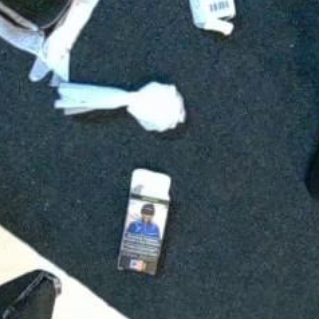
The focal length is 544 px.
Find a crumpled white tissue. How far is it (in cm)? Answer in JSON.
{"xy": [138, 103], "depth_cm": 60.1}
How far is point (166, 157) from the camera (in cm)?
64.3
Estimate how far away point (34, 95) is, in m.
0.62
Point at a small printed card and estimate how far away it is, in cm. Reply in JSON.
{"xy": [143, 221], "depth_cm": 65.0}
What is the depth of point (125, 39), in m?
0.60
